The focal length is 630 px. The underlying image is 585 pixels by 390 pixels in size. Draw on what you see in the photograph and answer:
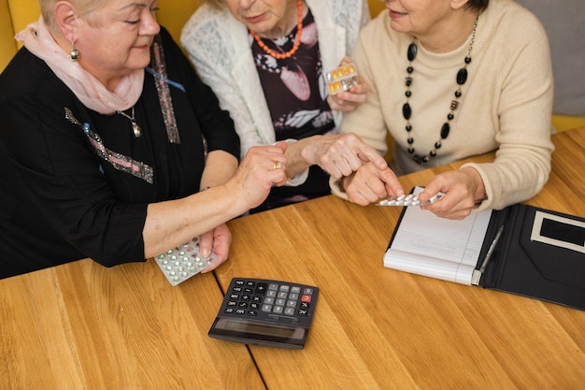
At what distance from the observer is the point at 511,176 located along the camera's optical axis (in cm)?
132

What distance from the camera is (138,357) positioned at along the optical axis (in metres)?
1.12

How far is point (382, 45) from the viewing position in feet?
5.10

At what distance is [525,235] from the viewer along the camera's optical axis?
1.28 meters

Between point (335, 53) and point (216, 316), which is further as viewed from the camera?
point (335, 53)

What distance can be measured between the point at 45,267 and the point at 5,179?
0.27 meters

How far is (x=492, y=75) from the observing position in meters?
1.44

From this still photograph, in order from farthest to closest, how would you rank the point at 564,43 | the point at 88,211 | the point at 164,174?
the point at 564,43 > the point at 164,174 > the point at 88,211

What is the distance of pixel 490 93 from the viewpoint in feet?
4.81

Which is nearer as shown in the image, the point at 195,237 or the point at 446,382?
the point at 446,382

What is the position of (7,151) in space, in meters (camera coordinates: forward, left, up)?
(1.32, 0.60, 0.09)

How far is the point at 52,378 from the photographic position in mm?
1087

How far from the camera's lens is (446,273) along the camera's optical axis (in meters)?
1.21

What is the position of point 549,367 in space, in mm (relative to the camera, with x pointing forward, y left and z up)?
(1064, -434, -291)

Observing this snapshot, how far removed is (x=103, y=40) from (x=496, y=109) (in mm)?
891

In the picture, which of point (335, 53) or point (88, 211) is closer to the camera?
point (88, 211)

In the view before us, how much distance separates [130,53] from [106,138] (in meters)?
0.20

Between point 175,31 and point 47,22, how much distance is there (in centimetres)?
48

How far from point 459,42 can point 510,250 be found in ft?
1.65

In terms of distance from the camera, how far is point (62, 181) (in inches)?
50.3

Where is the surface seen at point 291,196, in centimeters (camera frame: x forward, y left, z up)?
(180, 0, -1)

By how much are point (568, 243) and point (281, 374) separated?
0.63m

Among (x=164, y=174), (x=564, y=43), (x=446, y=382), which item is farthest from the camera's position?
(x=564, y=43)
